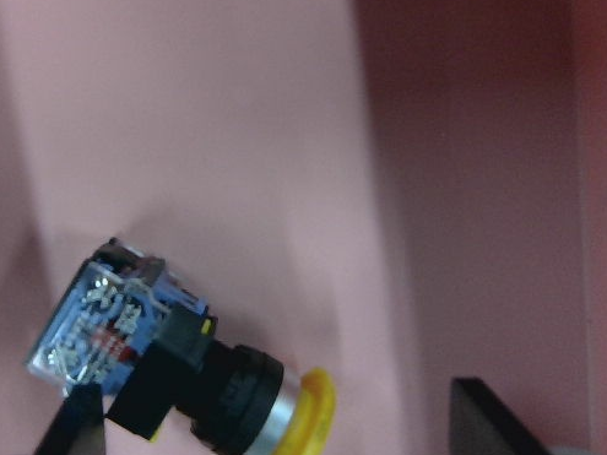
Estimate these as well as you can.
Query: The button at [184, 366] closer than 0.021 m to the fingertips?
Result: No.
